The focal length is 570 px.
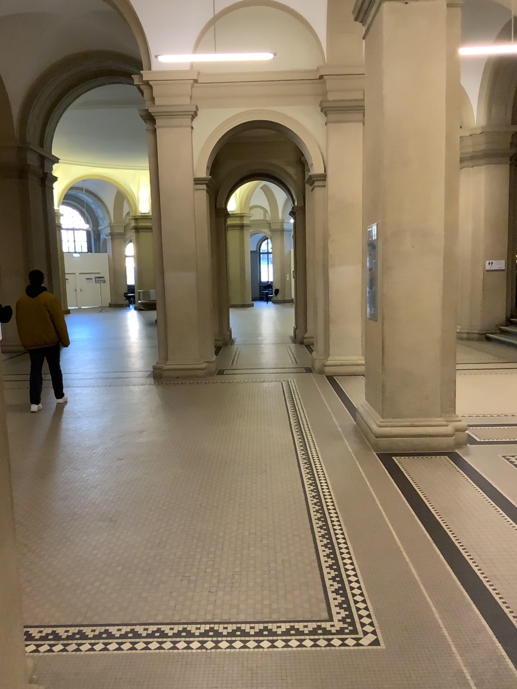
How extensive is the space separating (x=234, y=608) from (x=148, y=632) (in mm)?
425

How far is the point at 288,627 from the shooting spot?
8.63ft

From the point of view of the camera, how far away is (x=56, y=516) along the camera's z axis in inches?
155

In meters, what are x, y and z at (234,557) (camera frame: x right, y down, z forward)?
(-0.13, 1.27, 3.29)

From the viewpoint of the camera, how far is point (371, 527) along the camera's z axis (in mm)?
3629

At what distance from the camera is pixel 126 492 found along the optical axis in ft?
14.1

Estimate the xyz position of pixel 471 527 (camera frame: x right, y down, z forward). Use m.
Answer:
(1.34, 1.19, 3.58)

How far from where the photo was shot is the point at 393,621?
2.66 metres

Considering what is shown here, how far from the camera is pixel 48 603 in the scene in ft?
9.40

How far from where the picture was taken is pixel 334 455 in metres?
4.98

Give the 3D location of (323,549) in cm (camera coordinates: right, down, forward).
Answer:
(39, 125, 337)

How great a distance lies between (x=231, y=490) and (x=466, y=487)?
68.4 inches

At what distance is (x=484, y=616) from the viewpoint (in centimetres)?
268

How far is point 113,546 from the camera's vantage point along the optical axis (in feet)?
11.4
